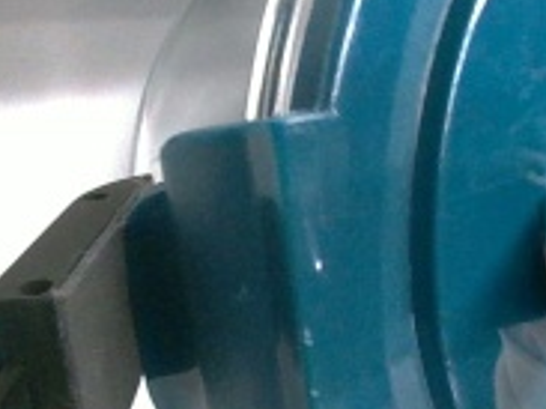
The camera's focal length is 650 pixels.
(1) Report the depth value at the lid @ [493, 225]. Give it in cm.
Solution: 9.4 cm
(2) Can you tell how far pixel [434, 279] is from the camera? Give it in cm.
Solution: 8.6 cm
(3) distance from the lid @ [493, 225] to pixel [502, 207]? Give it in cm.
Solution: 0.3 cm
